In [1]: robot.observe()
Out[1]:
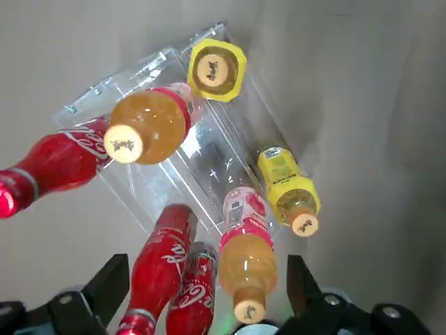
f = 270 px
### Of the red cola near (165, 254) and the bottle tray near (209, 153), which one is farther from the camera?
the bottle tray

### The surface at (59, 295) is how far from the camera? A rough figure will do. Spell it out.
four inches

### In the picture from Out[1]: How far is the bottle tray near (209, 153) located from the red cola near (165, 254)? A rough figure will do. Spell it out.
ten inches

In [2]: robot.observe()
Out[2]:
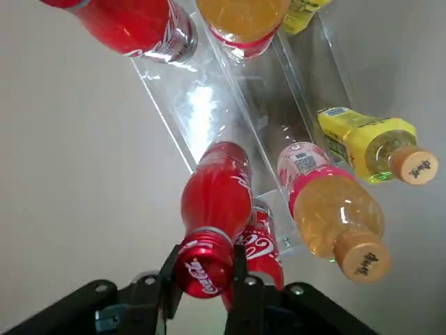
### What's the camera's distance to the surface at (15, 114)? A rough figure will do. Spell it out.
eighteen inches

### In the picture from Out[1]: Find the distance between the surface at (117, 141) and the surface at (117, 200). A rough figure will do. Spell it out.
fifteen inches

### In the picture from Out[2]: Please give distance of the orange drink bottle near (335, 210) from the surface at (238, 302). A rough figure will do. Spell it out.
five inches

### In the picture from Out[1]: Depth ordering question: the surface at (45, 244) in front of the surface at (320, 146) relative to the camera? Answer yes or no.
no

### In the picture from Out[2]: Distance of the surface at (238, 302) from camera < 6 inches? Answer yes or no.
yes

